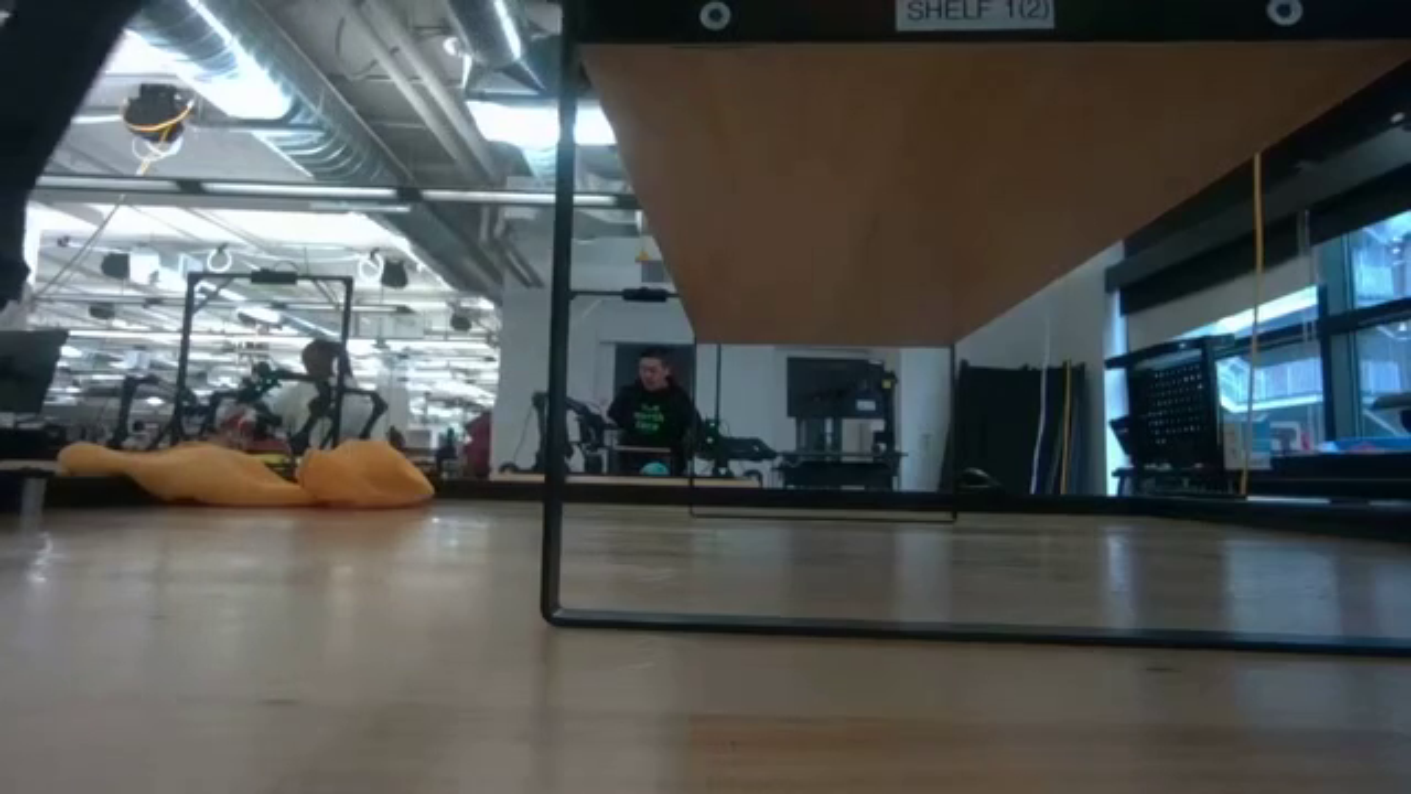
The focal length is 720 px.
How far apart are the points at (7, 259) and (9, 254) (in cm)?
0.3
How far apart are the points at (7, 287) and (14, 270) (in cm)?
1.1
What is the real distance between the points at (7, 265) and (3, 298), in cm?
1.9
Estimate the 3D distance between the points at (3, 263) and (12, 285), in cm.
2.3
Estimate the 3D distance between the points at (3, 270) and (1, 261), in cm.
0.9
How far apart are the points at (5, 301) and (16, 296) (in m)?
0.014
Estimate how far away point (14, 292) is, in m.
0.422
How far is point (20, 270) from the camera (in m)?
0.421
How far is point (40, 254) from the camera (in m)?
0.431
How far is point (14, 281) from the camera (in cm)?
41.9
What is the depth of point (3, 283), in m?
0.407
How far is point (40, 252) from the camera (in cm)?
42.9
